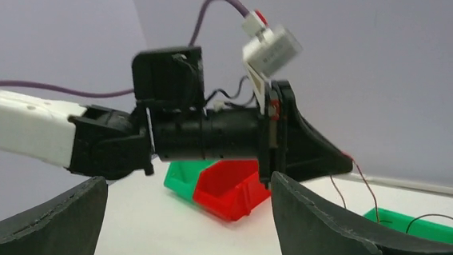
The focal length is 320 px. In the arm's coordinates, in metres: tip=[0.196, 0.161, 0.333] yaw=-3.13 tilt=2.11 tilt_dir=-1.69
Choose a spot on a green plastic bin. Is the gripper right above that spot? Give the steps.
Green plastic bin: at (422, 229)
Where the gripper would land: below the image
Gap right in the image ≈ 0.257 m
Gap up in the image ≈ 0.225 m
Image right, in the arm's axes = (cos(yaw), sin(yaw)) = (cos(-3.13), sin(-3.13)) = (-1.000, -0.012)
Image up, in the arm's axes = (-sin(yaw), cos(yaw)) = (0.012, -1.000)
Move = gap right × image right + gap up × image up = 0.257 × (-1.000, -0.012) + 0.225 × (0.012, -1.000) = (-0.254, -0.228) m
Goal = tip + move = (0.196, 0.161) + (-0.254, -0.228) = (-0.058, -0.067) m
Length of the move = √((-0.254)² + (-0.228)²) = 0.341 m
Lined up (within 0.02 m)? 0.341 ≥ 0.02, so no
